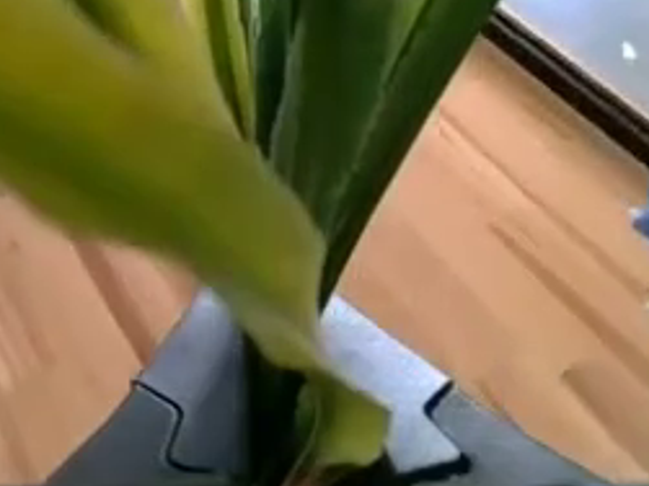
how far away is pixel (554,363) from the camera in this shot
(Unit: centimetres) About 57.7 centimeters.
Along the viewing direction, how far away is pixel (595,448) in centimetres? I'd estimate 54.4 centimeters.
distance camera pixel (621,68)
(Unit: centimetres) Depth: 203.4 centimeters.
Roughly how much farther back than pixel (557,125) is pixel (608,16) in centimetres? Depth difference is 144.2 centimeters.
